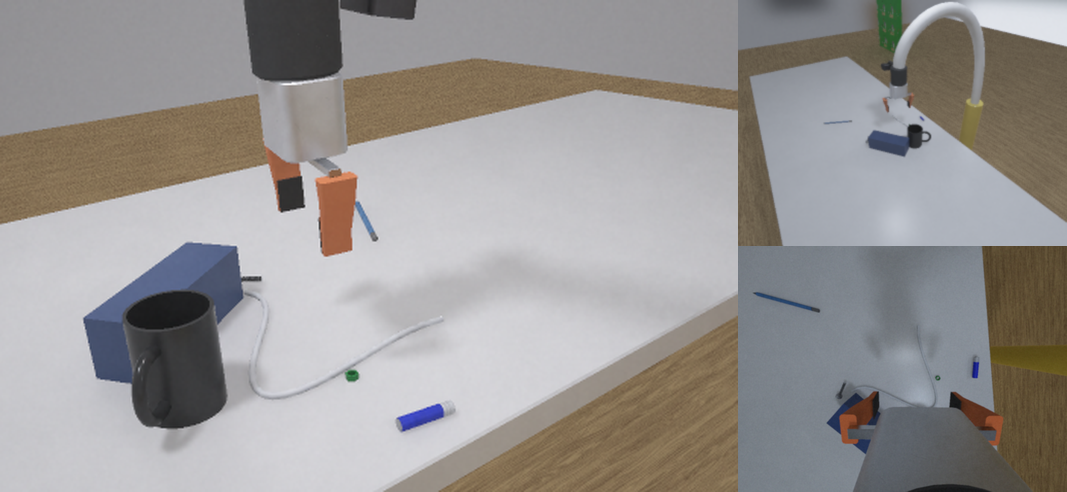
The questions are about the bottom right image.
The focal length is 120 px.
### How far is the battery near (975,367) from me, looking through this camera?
255 mm

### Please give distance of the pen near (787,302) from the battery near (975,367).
406 mm

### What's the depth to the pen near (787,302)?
250 mm

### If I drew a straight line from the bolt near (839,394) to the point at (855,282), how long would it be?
237 mm

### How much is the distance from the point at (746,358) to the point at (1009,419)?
1468 mm

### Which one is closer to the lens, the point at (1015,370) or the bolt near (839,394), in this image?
the bolt near (839,394)

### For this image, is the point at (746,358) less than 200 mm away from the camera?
nope

